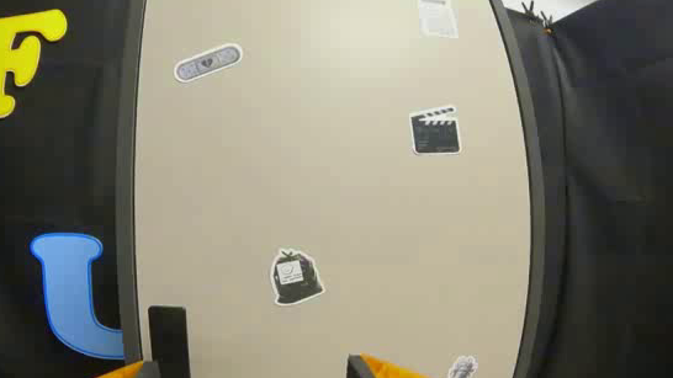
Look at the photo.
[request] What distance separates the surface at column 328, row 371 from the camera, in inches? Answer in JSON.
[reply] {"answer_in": 11.9}
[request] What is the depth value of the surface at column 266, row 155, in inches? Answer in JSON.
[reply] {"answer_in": 12.3}
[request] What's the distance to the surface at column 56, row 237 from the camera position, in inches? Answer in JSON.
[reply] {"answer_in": 23.7}
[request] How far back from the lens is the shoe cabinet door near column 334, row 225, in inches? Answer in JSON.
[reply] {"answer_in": 12.4}
